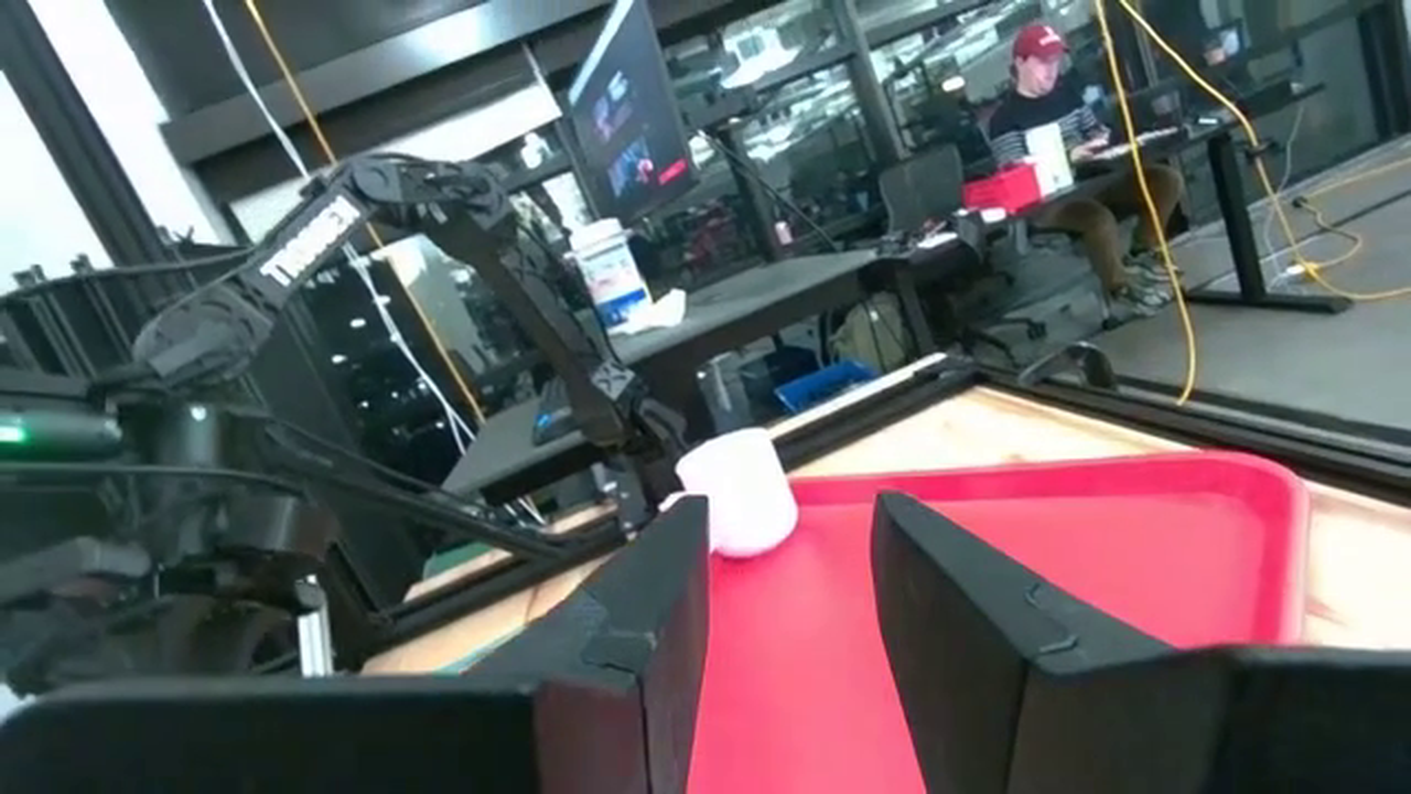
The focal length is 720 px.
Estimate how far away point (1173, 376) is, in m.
2.611
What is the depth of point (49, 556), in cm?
34.9
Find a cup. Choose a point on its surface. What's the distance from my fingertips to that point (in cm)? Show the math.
Where the fingertips would meet: pixel (788, 520), depth ≈ 10.9 cm
Cup: pixel (728, 470), depth ≈ 58.9 cm
Forward = object depth - fingertip depth = 58.9 - 10.9 = 48.0 cm
Right of the fingertips ≈ -0.3 cm
Down from the fingertips ≈ 4.0 cm
Total distance = √(forward² + right² + down²) = √(48.0² + (-0.3)² + 4.0²) = 48.2 cm
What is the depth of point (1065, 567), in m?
0.436
